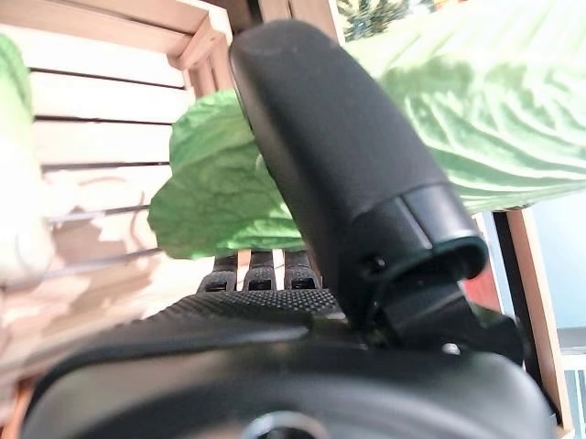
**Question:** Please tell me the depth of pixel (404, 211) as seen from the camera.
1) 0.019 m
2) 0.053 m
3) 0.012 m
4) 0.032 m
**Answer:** 2)

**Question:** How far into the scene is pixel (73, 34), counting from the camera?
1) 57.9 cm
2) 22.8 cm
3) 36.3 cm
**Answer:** 3)

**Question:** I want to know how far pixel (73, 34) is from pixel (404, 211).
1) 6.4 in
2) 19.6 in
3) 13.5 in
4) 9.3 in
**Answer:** 2)

